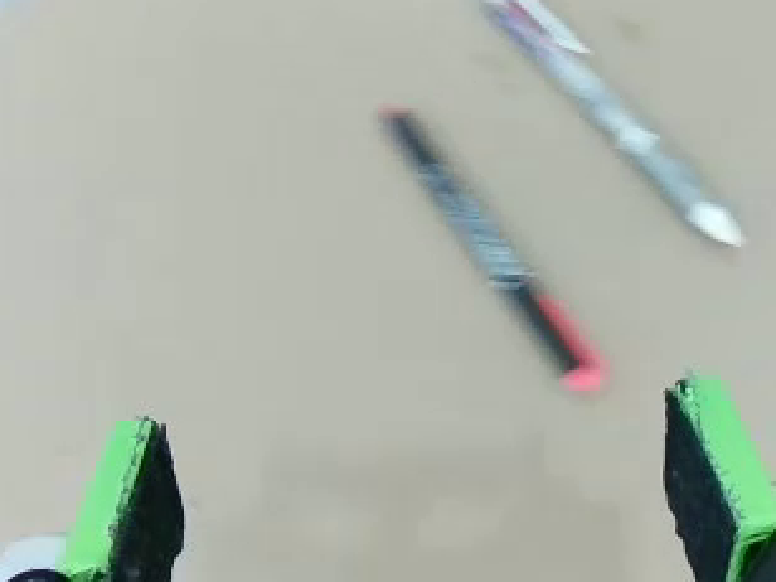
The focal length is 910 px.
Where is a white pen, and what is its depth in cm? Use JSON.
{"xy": [515, 8], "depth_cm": 36.4}
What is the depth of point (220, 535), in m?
0.347
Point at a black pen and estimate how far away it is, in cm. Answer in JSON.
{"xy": [492, 253], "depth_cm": 34.0}
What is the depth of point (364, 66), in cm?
38.2
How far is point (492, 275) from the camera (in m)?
0.339
